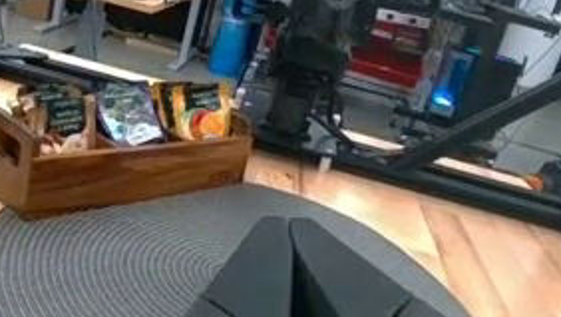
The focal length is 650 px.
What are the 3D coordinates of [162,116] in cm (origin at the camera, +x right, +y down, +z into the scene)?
(-10.9, -3.8, 58.2)

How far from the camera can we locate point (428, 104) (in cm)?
425.0

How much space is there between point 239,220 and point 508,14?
367.0 cm

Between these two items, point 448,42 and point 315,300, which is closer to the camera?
point 315,300

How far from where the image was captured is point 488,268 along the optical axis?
0.63 metres

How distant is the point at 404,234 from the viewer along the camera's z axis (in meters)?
0.65

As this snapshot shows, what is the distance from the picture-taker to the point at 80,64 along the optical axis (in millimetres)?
880

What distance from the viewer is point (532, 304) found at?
0.58 meters

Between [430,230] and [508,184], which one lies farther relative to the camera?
[508,184]

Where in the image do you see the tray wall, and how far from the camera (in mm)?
(116, 170), 514 mm

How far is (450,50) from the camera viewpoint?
4.15m

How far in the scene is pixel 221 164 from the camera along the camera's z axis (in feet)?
2.03

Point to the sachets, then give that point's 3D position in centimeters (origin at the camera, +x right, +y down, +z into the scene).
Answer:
(116, 114), at (-14.2, -3.8, 54.3)

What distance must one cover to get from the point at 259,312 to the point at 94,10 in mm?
2250

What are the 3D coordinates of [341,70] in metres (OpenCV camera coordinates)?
(0.067, -0.100, 0.739)

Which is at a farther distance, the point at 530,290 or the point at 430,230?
the point at 430,230

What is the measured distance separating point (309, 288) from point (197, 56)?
4734 millimetres

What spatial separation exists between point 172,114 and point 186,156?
0.141 feet

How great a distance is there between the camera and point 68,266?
1.402 feet
